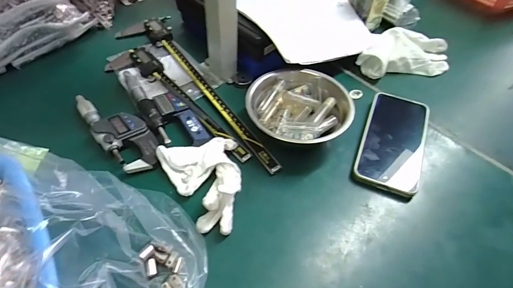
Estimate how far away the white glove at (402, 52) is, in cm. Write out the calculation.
Edges: (355, 61), (447, 57)
Real size ≈ 14.5 cm
Size in the image = √((447 − 355)² + (61 − 57)²) = 92 px
Focal length ≈ 320 px
Depth = focal length × real size ÷ size in the image = 320 × 14.5 ÷ 92 = 50.4 cm
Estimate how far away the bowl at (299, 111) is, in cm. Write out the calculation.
Edges: (245, 107), (355, 107)
Real size ≈ 13.9 cm
Size in the image = 355 − 245 = 110 px
Depth = focal length × real size ÷ size in the image = 320 × 13.9 ÷ 110 = 40.4 cm
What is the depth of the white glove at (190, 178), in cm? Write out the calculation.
Edges: (221, 137), (221, 234)
Real size ≈ 10.5 cm
Size in the image = 234 − 137 = 97 px
Depth = focal length × real size ÷ size in the image = 320 × 10.5 ÷ 97 = 34.6 cm
